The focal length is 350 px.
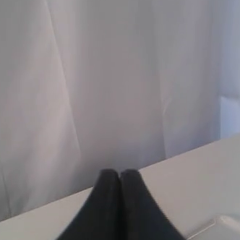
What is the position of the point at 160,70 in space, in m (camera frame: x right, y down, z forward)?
(0.084, -0.104, 0.742)

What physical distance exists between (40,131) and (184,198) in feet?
0.982

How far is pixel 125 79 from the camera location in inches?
27.59

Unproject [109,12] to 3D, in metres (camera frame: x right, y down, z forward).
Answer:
(-0.019, -0.192, 0.628)

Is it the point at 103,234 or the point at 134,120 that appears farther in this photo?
the point at 134,120

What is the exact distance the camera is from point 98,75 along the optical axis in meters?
0.666

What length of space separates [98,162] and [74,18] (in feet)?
0.993

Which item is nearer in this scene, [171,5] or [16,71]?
[16,71]

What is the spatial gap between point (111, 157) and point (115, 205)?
669mm

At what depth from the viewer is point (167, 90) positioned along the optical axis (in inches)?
30.26

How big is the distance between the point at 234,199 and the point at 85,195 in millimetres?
293

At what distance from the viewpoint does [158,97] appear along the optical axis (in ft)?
2.502

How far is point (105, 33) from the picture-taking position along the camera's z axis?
0.639 meters

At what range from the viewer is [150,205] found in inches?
3.66

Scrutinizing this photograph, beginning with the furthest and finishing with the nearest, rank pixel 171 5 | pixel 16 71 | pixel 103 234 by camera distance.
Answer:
pixel 171 5, pixel 16 71, pixel 103 234

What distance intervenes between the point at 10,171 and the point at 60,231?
0.461 feet

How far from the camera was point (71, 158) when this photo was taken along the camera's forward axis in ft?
2.323

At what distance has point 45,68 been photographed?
610 millimetres

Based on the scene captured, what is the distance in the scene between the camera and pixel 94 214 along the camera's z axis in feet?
0.288

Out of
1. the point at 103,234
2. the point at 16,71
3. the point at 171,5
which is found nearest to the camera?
the point at 103,234

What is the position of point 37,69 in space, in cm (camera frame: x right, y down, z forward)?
(-14.2, -8.6, 60.3)

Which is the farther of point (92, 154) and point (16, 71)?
point (92, 154)

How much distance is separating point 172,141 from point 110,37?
311mm
